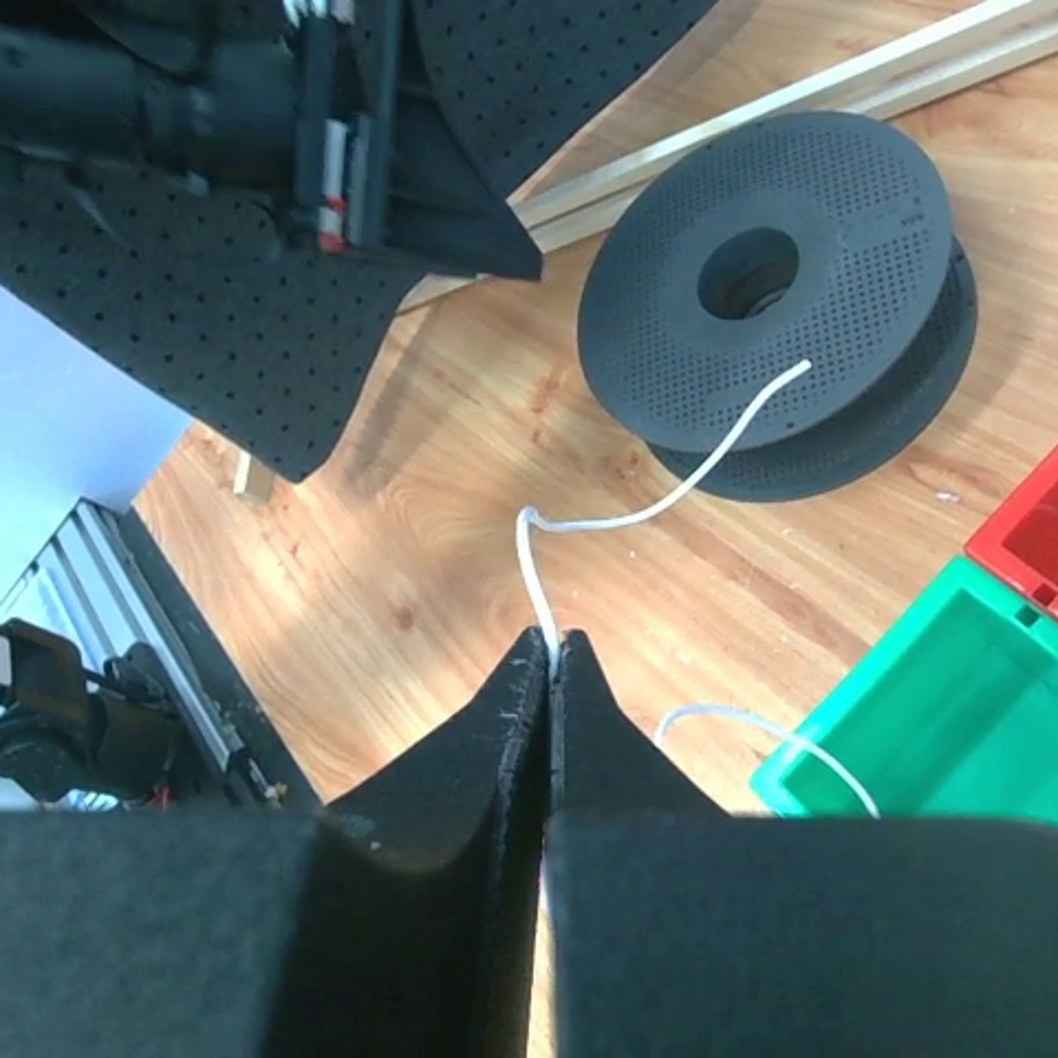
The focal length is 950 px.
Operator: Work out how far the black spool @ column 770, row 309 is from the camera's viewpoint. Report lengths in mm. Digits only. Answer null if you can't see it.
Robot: 465
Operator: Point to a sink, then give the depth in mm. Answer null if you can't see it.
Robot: null
